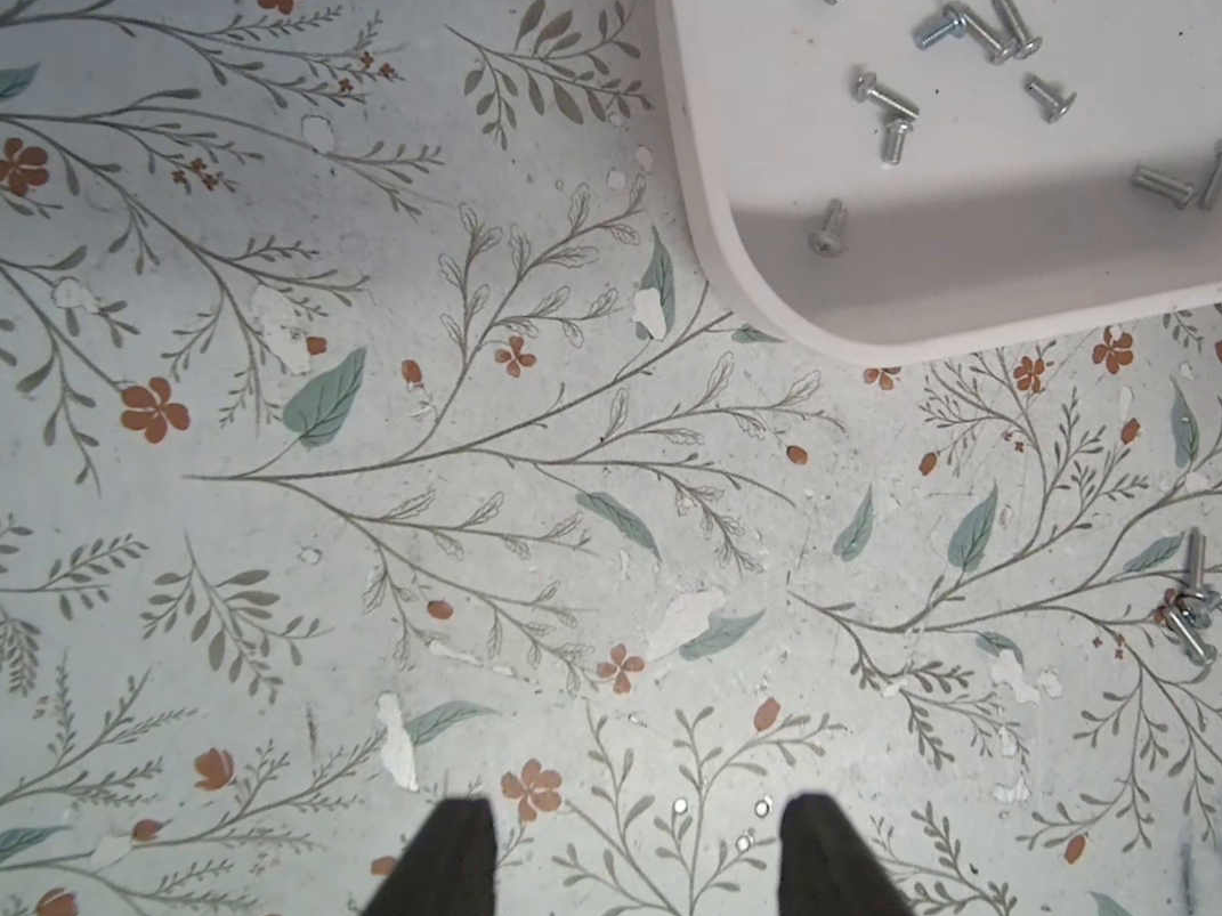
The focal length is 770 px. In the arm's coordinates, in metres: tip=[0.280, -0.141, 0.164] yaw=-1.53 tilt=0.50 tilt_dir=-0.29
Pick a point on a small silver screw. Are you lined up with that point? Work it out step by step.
Small silver screw: pixel (828, 244)
Spot straight below the gripper: (572, 566)
Offset right in the picture ≈ 0.087 m
Offset up in the picture ≈ 0.102 m
Picture right, in the arm's axes = (cos(yaw), sin(yaw)) = (cos(-1.53), sin(-1.53)) = (0.041, -0.999)
Picture up, in the arm's axes = (-sin(yaw), cos(yaw)) = (0.999, 0.041)
Move = offset right · picture right + offset up · picture up = 0.087 · (0.041, -0.999) + 0.102 · (0.999, 0.041) = (0.105, -0.083) m
Target = tip + move = (0.280, -0.141) + (0.105, -0.083) = (0.385, -0.224) m
Length of the move = √(0.105² + (-0.083)²) = 0.134 m
Lined up (within 0.02 m)? 0.134 ≥ 0.02, so no
